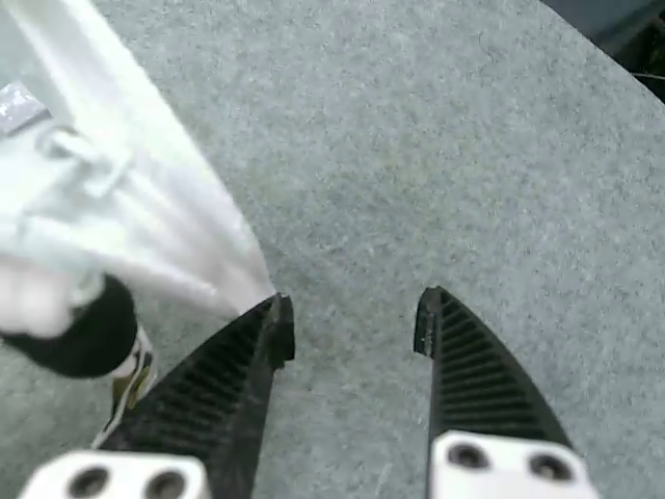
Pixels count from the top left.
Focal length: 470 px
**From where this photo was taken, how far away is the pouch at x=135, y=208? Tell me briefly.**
0.122 meters from the camera.

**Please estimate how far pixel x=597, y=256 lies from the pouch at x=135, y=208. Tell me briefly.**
Around 0.308 meters, point to point.

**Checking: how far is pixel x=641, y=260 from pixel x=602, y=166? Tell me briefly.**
About 0.071 meters apart.

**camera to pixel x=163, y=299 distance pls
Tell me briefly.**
It's 0.254 meters away.

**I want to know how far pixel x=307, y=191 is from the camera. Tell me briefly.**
Pixel x=307, y=191 sits about 0.286 meters away.

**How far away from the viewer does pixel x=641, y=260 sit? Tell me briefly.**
It's about 0.329 meters away.

